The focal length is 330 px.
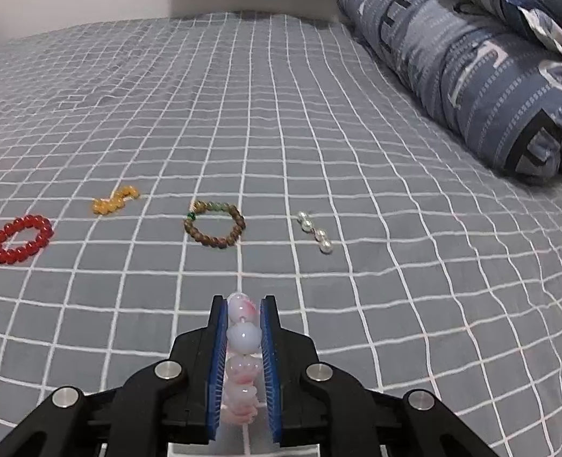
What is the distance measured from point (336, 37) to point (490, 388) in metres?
0.996

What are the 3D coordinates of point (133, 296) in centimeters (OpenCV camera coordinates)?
(-11.9, 5.6, 24.7)

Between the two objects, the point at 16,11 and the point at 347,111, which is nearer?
the point at 347,111

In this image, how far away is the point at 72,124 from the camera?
1.559 ft

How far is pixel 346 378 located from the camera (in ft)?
0.243

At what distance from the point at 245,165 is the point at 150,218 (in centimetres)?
14.2

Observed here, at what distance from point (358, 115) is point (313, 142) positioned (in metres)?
0.165

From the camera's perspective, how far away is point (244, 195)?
35.9 cm

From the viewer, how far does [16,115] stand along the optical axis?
0.503 meters

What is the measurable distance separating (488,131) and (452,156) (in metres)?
0.079

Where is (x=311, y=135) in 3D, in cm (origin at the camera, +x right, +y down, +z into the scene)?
(4.7, -13.9, 48.7)

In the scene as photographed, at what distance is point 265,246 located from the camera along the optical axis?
0.303 meters

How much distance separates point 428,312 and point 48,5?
1.454 meters

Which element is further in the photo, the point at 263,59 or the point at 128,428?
the point at 263,59

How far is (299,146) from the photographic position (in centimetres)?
45.8

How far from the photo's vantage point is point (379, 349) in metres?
0.239

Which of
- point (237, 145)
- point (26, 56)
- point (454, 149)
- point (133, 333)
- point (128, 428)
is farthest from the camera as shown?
point (26, 56)

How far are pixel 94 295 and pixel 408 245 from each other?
0.297 metres

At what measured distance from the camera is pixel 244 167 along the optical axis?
403 millimetres

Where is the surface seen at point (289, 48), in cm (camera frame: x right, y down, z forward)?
(3.2, -49.5, 81.8)

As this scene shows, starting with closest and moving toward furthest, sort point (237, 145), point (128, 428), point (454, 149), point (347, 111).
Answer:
point (128, 428)
point (237, 145)
point (454, 149)
point (347, 111)

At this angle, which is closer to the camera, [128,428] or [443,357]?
[128,428]

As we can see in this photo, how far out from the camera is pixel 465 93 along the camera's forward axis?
1.539 feet
